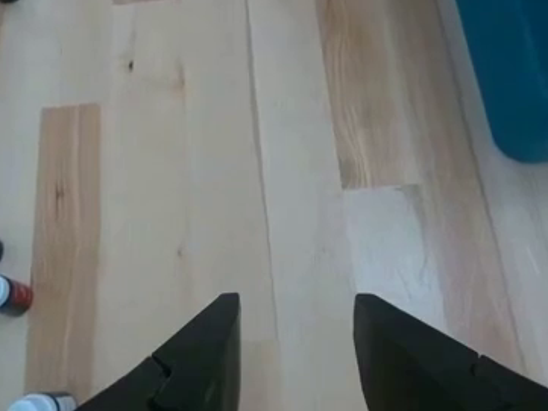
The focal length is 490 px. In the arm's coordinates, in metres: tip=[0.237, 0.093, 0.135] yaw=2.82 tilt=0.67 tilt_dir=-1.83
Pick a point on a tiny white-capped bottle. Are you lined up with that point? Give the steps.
Tiny white-capped bottle: pixel (41, 405)
Where the gripper would land if lowered straight down: (285, 352)
Offset right in the image ≈ -0.111 m
Offset up in the image ≈ -0.025 m
Image right, in the arm's axes = (cos(yaw), sin(yaw)) = (cos(2.82), sin(2.82)) = (-0.949, 0.316)
Image up, in the arm's axes = (-sin(yaw), cos(yaw)) = (-0.316, -0.949)
Move = offset right * image right + offset up * image up = -0.111 * (-0.949, 0.316) + (-0.025) * (-0.316, -0.949) = (0.113, -0.011) m
Goal = tip + move = (0.237, 0.093) + (0.113, -0.011) = (0.350, 0.082) m
Distance to move = sqrt(0.113^2 + (-0.011)^2) = 0.114 m
Lined up (within 0.02 m)? 0.114 >= 0.02, so no
